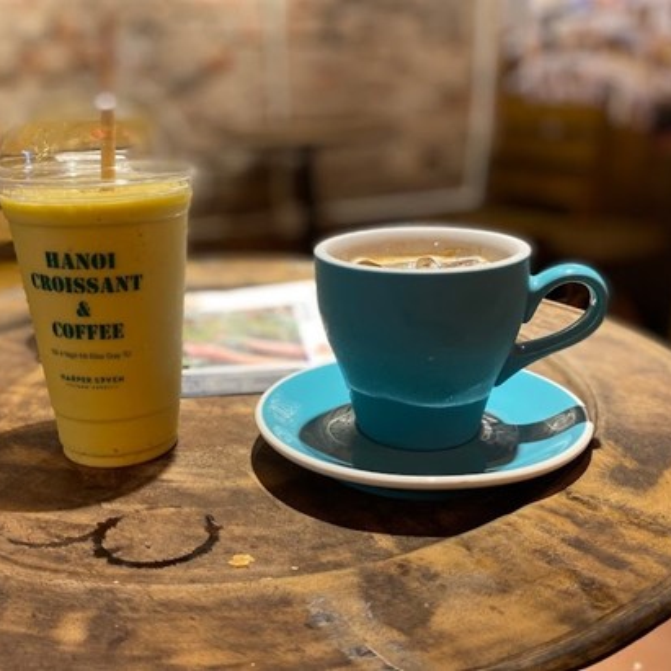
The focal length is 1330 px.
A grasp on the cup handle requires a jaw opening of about 0.04 m.
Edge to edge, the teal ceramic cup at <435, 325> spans 0.10 m.
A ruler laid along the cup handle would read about 0.07 m.
